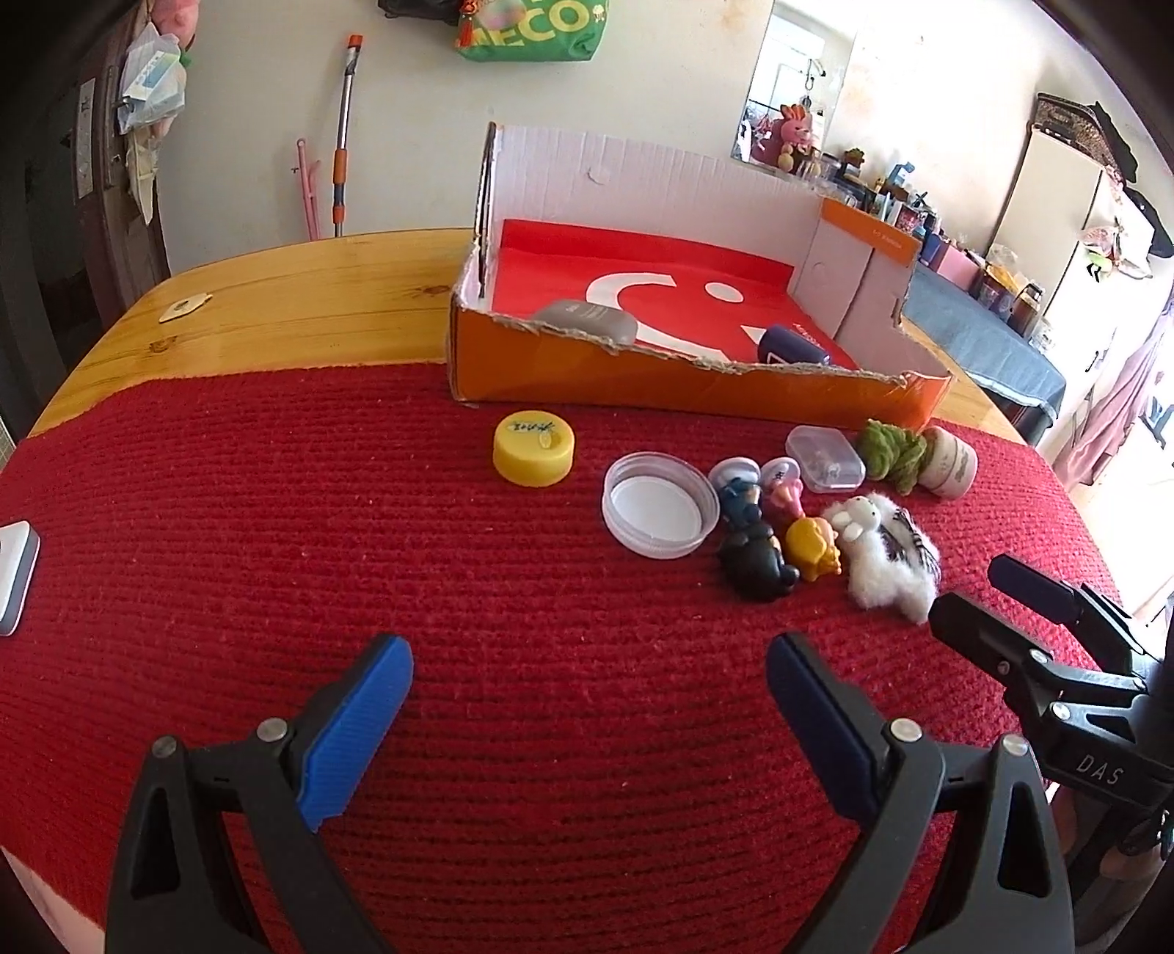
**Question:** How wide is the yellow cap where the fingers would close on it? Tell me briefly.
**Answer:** The breadth of the yellow cap is about 2.9 centimeters.

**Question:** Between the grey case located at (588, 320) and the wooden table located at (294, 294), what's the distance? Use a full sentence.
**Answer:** The Euclidean distance from the grey case to the wooden table measures 23.5 centimeters.

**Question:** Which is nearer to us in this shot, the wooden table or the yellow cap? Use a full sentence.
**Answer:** Between the wooden table and the yellow cap, the one that comes first in depth is the yellow cap.

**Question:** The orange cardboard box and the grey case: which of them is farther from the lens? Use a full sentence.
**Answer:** Comparing the orange cardboard box with the grey case, the object at greater depth is the grey case.

